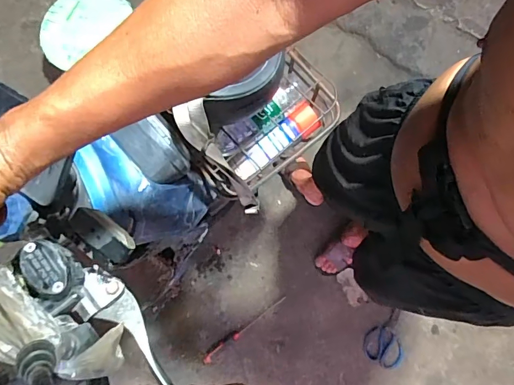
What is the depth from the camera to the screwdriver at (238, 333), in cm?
123.5
